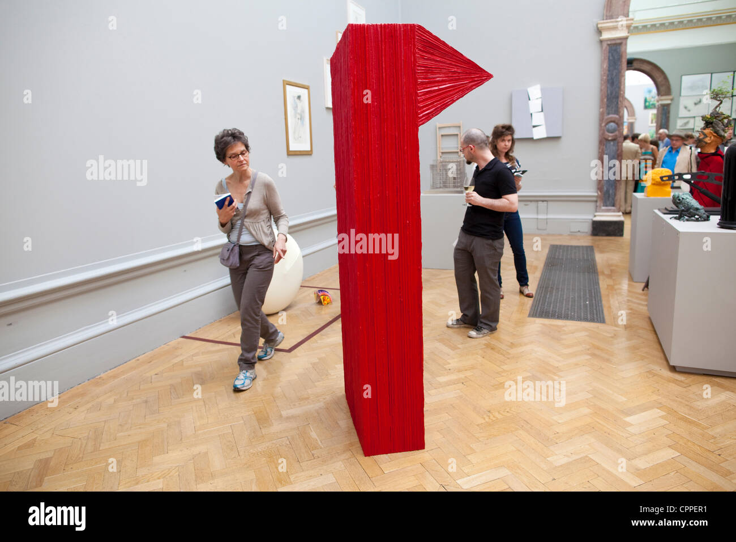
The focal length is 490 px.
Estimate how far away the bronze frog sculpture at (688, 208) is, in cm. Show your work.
Edge pixels: (675, 217), (709, 216)
Actual size ≈ 25.3 cm
Size in the image = √((709 - 675)² + (217 - 216)²) = 34 px
Depth = focal length · actual size / size in the image = 490 · 25.3 / 34 = 364.6 cm
